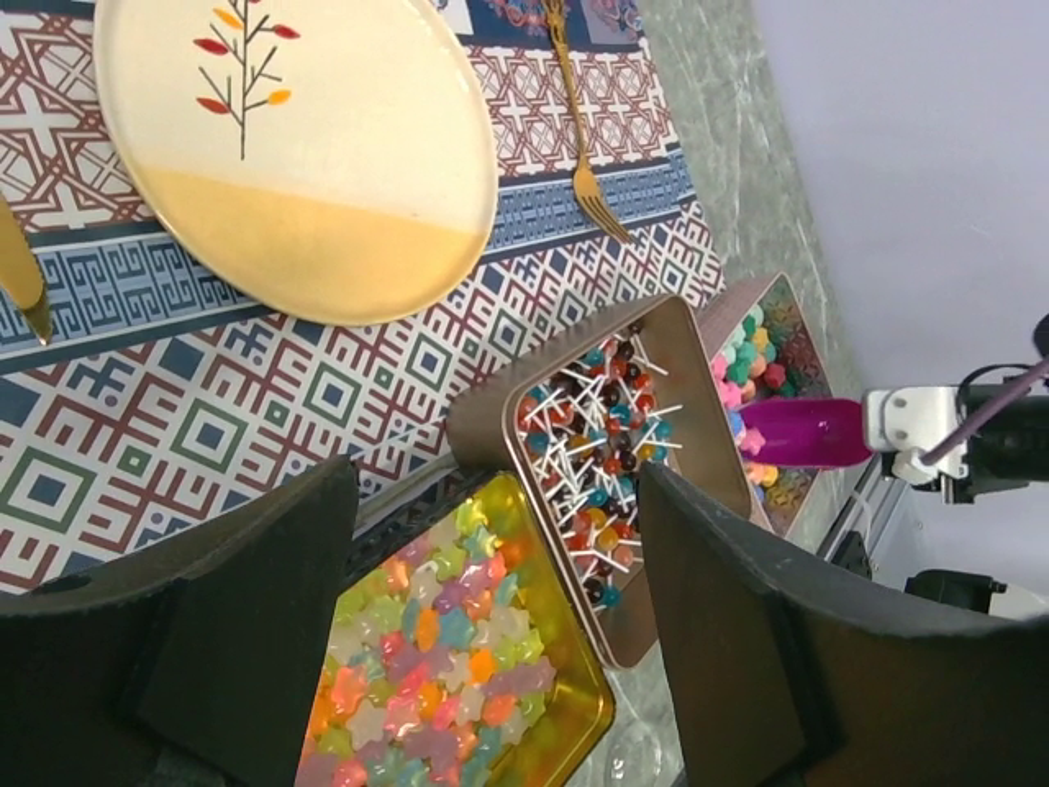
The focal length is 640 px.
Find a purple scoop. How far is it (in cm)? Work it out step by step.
Position in the image: (810, 433)
Endpoints: (805, 399), (805, 466)
Size in the image = 466 − 399 = 67 px
Real size ≈ 5.6 cm
Distance from the camera = focal length × real size / size in the image = 640 × 5.6 / 67 = 53.5 cm
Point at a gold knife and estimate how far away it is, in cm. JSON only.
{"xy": [27, 271], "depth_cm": 24.1}
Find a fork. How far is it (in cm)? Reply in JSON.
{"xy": [584, 181], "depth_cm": 45.8}
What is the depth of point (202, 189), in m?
0.282
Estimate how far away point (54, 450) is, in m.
0.245
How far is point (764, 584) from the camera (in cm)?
7.9
